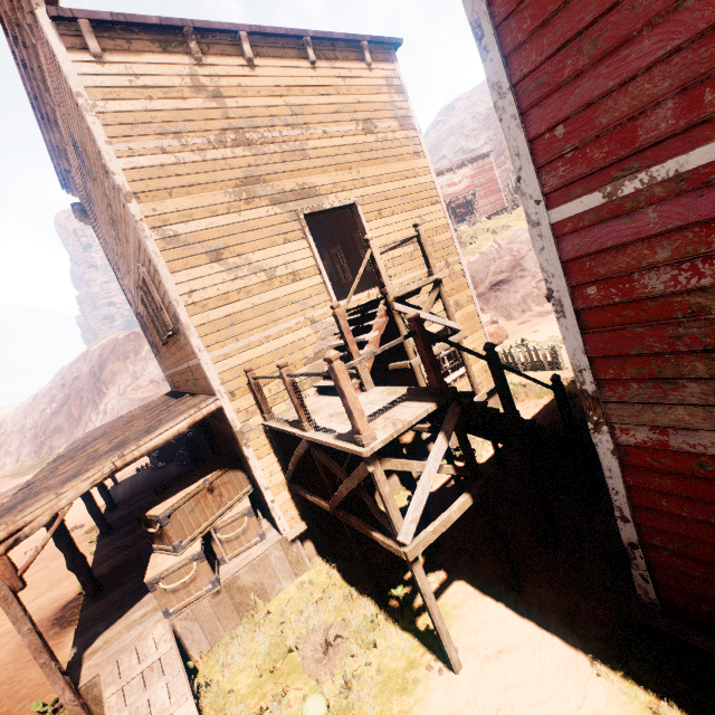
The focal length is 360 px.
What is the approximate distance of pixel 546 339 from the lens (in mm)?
16516

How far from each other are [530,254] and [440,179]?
19984 millimetres

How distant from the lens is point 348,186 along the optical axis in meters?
8.91

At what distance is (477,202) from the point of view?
125 feet

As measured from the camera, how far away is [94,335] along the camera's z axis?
73.8 meters

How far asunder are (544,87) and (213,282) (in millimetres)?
6146

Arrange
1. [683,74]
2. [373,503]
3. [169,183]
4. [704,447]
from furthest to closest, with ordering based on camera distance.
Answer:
1. [169,183]
2. [373,503]
3. [704,447]
4. [683,74]

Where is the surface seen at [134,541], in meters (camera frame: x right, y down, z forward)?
(-6.28, 5.18, 10.08)

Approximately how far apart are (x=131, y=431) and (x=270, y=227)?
5.86 m

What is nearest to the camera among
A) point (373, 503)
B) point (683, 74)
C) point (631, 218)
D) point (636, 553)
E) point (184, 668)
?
point (683, 74)

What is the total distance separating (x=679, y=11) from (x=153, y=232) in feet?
23.6

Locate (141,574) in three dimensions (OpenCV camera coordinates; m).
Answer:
(-4.95, 4.98, 8.19)

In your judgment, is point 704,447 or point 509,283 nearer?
point 704,447

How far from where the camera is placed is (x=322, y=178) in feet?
28.0

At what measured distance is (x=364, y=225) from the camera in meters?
8.96

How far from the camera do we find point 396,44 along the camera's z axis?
391 inches

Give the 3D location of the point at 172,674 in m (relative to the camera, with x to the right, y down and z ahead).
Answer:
(-2.91, 4.98, 5.62)

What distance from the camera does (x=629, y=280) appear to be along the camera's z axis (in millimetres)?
2688

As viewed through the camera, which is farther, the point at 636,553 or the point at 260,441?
the point at 260,441

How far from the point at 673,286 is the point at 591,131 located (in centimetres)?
123

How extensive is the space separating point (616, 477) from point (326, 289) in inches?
257

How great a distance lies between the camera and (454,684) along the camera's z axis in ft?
15.0

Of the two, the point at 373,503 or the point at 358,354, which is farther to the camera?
the point at 358,354
